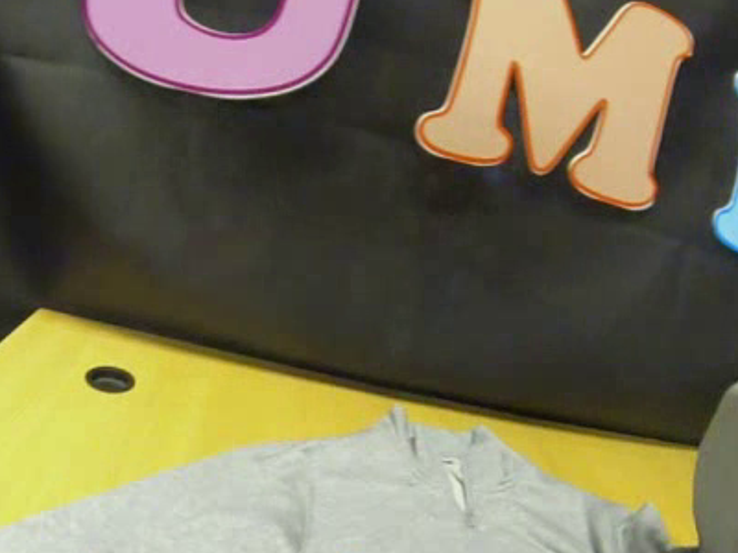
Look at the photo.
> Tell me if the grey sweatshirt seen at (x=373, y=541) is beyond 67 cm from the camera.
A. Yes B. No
B
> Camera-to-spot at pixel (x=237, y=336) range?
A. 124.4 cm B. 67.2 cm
B
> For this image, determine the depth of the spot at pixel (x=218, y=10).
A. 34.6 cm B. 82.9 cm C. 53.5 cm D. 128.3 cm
C
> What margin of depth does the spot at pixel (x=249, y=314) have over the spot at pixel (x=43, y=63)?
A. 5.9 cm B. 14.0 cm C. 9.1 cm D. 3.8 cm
B
